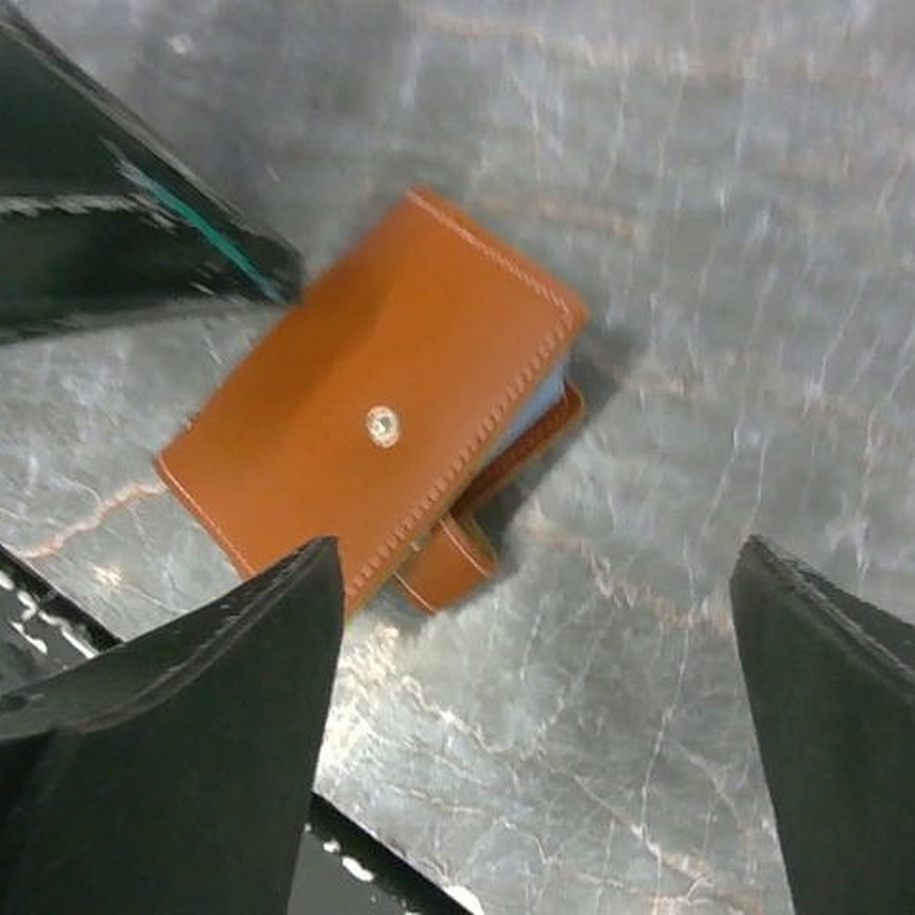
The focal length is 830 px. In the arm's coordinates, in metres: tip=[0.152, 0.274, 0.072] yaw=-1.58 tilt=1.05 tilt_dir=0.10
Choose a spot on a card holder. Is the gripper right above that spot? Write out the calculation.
Card holder: pixel (401, 395)
Where the gripper would land: (589, 562)
Gap right in the picture ~ -0.041 m
Gap up in the picture ~ 0.040 m
Picture right, in the arm's axes = (cos(yaw), sin(yaw)) = (cos(-1.58), sin(-1.58)) = (-0.009, -1.000)
Picture up, in the arm's axes = (-sin(yaw), cos(yaw)) = (1.000, -0.009)
Move = gap right * picture right + gap up * picture up = -0.041 * (-0.009, -1.000) + 0.040 * (1.000, -0.009) = (0.040, 0.041) m
Target = tip + move = (0.152, 0.274) + (0.040, 0.041) = (0.192, 0.315) m
Distance to move = sqrt(0.040**2 + 0.041**2) = 0.057 m
Lined up (within 0.02 m)? 0.057 >= 0.02, so no
